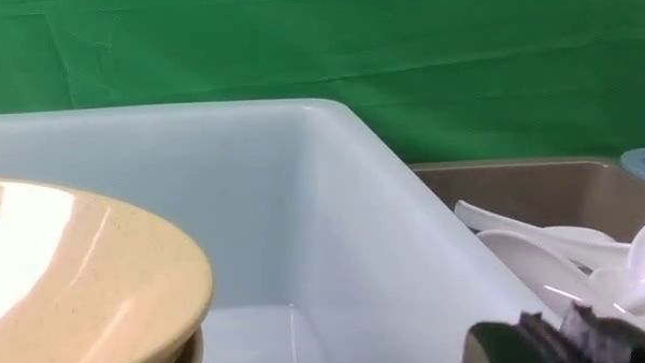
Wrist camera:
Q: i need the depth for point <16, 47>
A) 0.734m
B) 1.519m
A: A
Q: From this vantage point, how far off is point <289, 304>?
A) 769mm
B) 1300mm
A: A
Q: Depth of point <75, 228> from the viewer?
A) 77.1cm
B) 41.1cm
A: B
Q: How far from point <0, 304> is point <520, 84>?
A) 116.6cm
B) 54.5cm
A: B
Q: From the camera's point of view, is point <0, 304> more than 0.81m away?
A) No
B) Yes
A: A
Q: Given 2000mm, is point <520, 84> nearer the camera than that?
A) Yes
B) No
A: A
